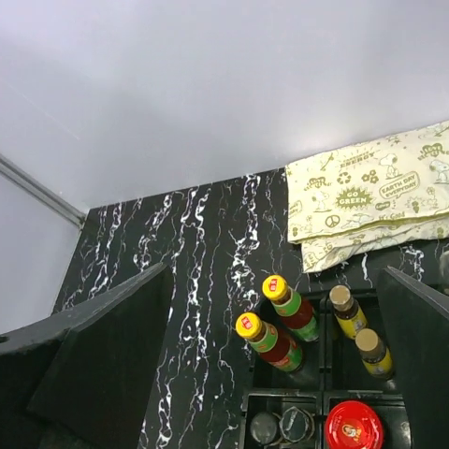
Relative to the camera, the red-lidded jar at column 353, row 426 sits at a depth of 41.9cm.
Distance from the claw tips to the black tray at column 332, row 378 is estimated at 42.5cm.
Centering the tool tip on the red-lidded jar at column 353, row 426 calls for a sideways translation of 9.2cm right.
